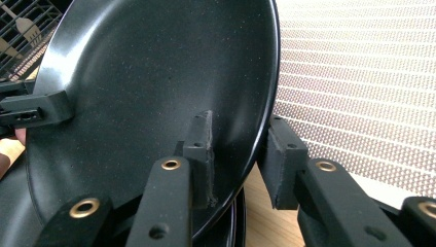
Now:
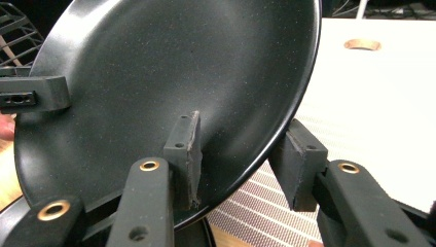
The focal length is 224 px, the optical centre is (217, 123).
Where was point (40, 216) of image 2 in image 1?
on the gripper
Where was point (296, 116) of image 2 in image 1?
[324, 3]
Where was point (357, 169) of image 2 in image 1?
on the gripper
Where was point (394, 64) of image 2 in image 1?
out of view
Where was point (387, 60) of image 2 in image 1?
out of view
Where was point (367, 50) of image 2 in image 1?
out of view
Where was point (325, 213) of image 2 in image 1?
on the gripper
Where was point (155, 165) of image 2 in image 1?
on the gripper
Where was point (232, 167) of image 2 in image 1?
on the gripper
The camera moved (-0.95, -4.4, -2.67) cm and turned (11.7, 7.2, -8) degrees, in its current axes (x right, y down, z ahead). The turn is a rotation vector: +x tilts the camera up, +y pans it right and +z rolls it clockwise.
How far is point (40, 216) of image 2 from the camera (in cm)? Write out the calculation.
Match in image 1: it moves with the camera, so can't triangulate
Depth by eye ≈ 5.2 cm
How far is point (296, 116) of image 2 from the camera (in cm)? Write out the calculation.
Match in image 1: (324, 3)
Lens distortion: small
Without the rotation = (324, 3) rotated by (-11.7, -7.2, 8) degrees = (295, 73)
Shift in y = 73 − 116 = -43 px
Pixels from centre = 73 − 123 = -50 px
Depth = (focal length × move down − pixels from centre × move ahead) ÷ shift = (224 × (-4.4) − (-50) × (-2.67)) ÷ (-43) = (-985.6 − 133.5) ÷ (-43) = -1119.1 ÷ (-43) = 26.0 cm
